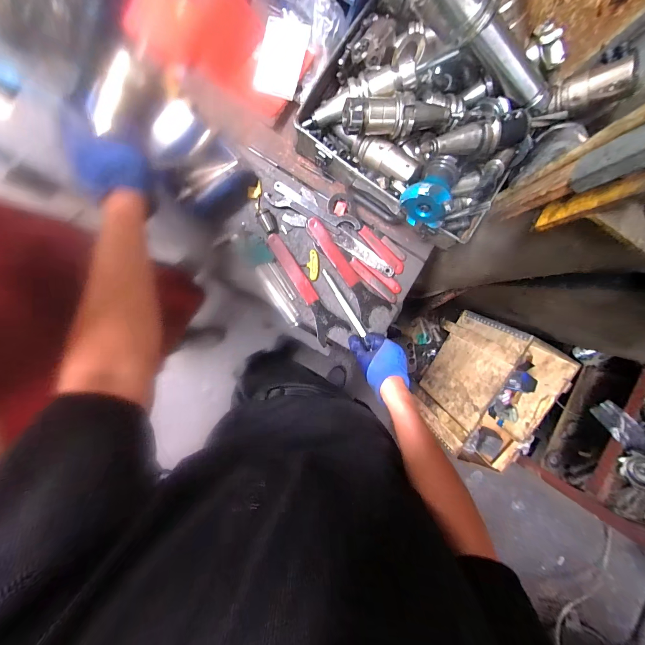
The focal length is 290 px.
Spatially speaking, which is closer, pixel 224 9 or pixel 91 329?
pixel 91 329

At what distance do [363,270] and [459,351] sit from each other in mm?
811

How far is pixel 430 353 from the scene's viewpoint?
1405 mm

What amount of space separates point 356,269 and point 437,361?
886 millimetres

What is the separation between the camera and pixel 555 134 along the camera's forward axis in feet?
1.528

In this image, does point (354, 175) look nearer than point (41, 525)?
No

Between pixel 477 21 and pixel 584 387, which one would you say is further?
pixel 584 387

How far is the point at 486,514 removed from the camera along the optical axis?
147.3cm

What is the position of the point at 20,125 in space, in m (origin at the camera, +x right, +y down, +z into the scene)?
(-0.542, -0.352, 0.523)

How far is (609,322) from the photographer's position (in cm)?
66.2

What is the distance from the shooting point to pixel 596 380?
107.0cm

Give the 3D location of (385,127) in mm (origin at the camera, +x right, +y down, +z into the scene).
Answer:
(98, -304, 453)

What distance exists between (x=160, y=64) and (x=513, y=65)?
0.582 meters

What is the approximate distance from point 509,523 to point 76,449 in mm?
1906

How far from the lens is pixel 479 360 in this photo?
111.3 cm

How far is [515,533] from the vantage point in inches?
57.85

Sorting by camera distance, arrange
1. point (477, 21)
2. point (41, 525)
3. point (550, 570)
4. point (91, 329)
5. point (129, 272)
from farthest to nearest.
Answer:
point (550, 570) → point (477, 21) → point (129, 272) → point (91, 329) → point (41, 525)

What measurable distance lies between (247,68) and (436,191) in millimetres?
409

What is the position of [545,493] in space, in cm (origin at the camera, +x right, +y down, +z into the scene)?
(108.7, 83.3, 141.8)

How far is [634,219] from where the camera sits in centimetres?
33.2

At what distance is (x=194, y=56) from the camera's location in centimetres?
51.8

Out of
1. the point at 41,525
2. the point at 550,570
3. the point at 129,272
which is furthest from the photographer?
the point at 550,570

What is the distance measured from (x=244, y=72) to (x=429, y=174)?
15.01 inches
